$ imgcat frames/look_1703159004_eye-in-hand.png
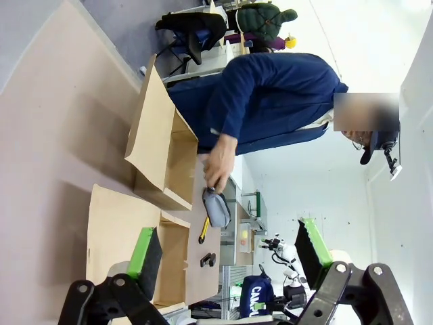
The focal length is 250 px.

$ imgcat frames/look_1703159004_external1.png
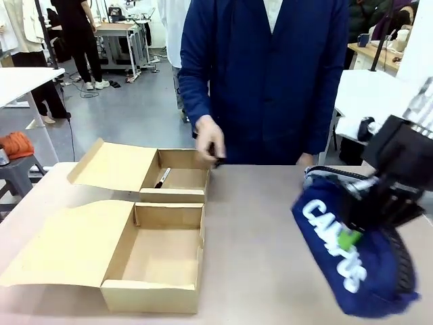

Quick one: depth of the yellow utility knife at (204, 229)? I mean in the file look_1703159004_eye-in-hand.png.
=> 1042 millimetres
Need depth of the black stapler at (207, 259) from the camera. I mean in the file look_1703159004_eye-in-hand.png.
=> 1033 millimetres
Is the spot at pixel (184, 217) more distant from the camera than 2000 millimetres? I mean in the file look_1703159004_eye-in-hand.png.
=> No
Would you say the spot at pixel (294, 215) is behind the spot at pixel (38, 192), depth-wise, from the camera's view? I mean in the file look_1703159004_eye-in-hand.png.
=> Yes
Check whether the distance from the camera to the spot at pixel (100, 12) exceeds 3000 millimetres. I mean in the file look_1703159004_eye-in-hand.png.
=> No
